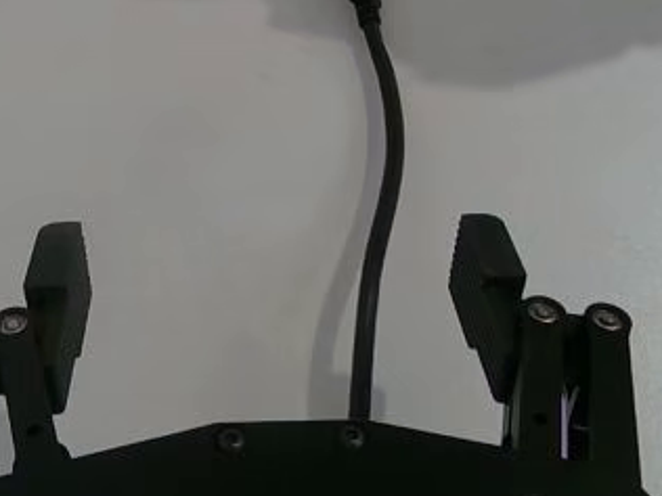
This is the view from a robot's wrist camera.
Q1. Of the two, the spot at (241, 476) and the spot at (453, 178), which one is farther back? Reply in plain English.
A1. The spot at (453, 178) is further away.

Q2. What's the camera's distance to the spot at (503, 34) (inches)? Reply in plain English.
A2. About 12.5 in.

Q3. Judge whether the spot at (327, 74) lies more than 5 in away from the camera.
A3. Yep.

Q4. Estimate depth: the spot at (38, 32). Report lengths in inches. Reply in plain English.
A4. I'd say 13.0 in.

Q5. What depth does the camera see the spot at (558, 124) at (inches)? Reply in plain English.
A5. Roughly 11.8 in from the viewpoint.

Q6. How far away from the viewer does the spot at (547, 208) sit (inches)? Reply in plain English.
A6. 11.3 in from the camera.

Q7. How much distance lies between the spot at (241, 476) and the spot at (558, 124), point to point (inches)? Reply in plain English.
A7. Looks like 8.7 in.

